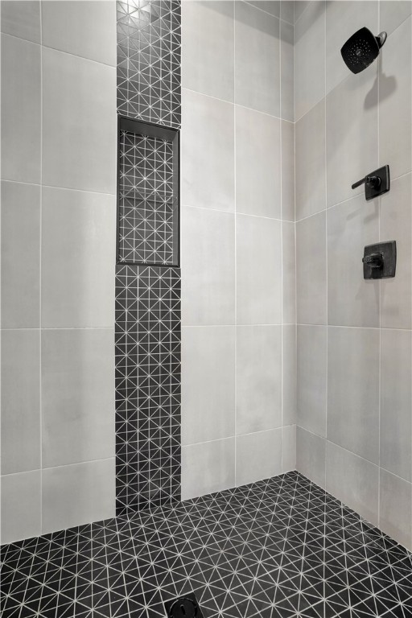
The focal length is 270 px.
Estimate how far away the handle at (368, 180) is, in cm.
121.5
